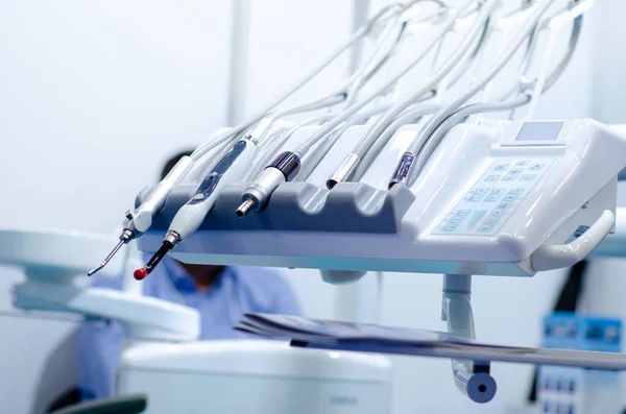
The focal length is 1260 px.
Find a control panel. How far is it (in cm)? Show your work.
Position in the image: (494, 196)
Edges: (434, 234), (553, 157)
Span in pixels = sqrt((553 - 434)**2 + (234 - 157)**2) = 142 px
True span ~ 15.6 cm
Distance from the camera = focal length * true span / span in pixels = 1260 * 15.6 / 142 = 138.4 cm
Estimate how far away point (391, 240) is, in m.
1.383
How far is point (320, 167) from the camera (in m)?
1.545
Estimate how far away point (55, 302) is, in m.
2.391
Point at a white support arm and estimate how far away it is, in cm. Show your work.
Position in the image: (464, 329)
Edges: (451, 274), (479, 402)
Span in pixels = sqrt((479 - 451)**2 + (402 - 274)**2) = 131 px
True span ~ 16.7 cm
Distance from the camera = focal length * true span / span in pixels = 1260 * 16.7 / 131 = 160.6 cm
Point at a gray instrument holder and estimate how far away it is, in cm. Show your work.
Position in the image: (297, 209)
Edges: (137, 204), (408, 209)
Span in pixels = sqrt((408 - 137)**2 + (209 - 204)**2) = 271 px
True span ~ 30.2 cm
Distance from the camera = focal length * true span / span in pixels = 1260 * 30.2 / 271 = 140.4 cm
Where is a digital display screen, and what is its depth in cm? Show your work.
Position in the image: (539, 131)
Edges: (518, 134), (562, 126)
Span in pixels = sqrt((562 - 518)**2 + (134 - 126)**2) = 45 px
True span ~ 5.3 cm
Distance from the camera = focal length * true span / span in pixels = 1260 * 5.3 / 45 = 148.4 cm
